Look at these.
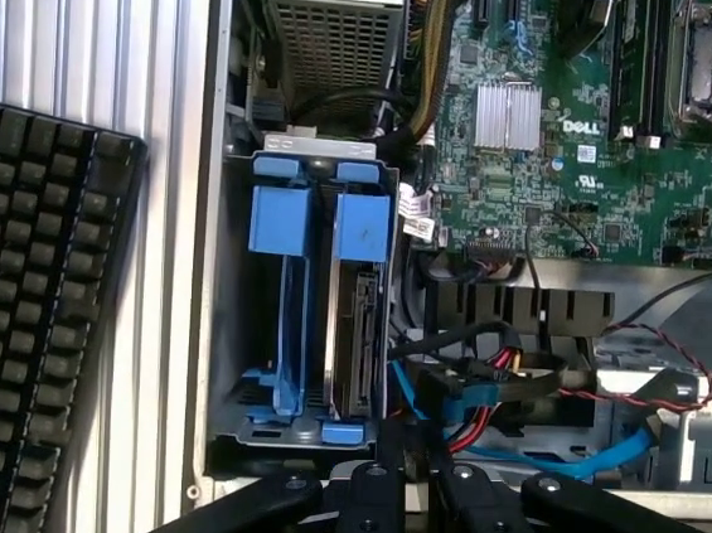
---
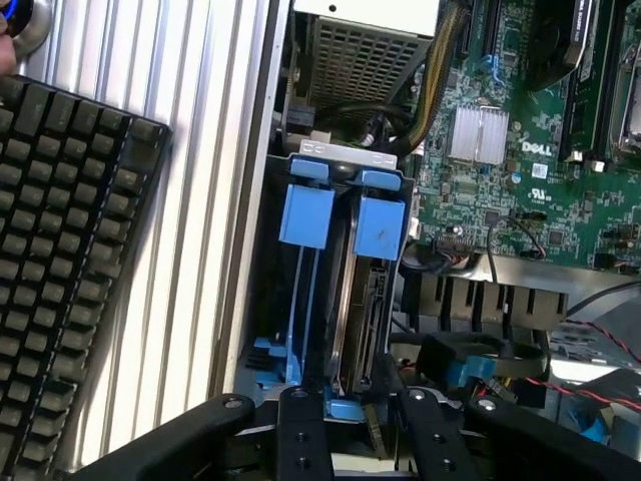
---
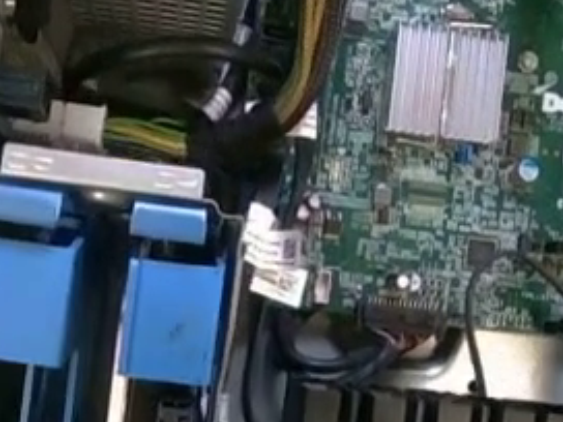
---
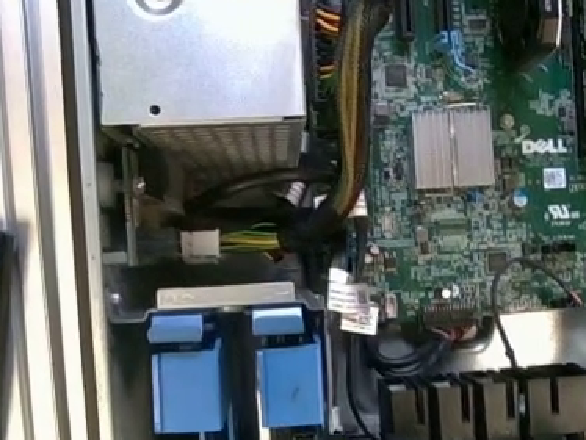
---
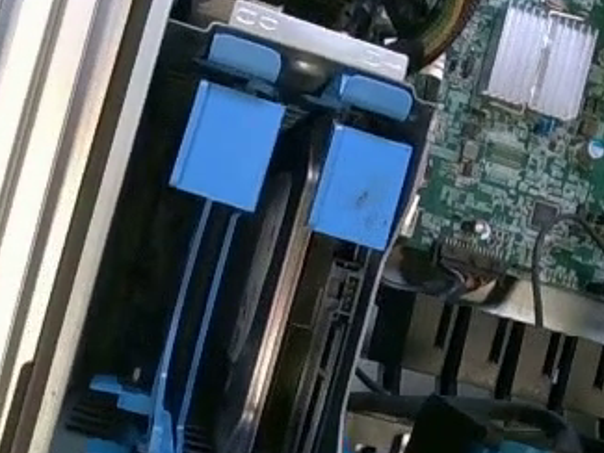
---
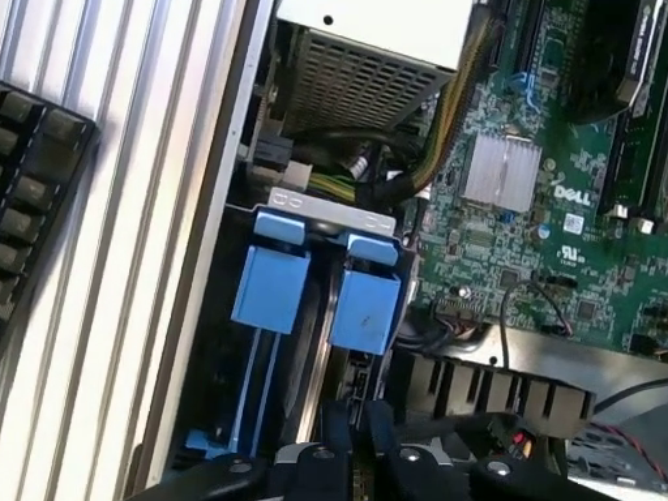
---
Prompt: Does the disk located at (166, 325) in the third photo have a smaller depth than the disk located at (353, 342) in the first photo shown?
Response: Yes.

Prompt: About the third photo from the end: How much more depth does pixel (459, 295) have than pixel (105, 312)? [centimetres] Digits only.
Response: 15.4

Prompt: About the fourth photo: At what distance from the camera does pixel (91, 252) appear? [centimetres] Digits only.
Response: 18.8

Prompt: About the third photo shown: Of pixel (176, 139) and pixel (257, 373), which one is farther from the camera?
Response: pixel (257, 373)

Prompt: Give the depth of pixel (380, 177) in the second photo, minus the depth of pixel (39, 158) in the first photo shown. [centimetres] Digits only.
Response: -14.9

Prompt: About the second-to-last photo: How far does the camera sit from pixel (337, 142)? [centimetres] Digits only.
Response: 17.6

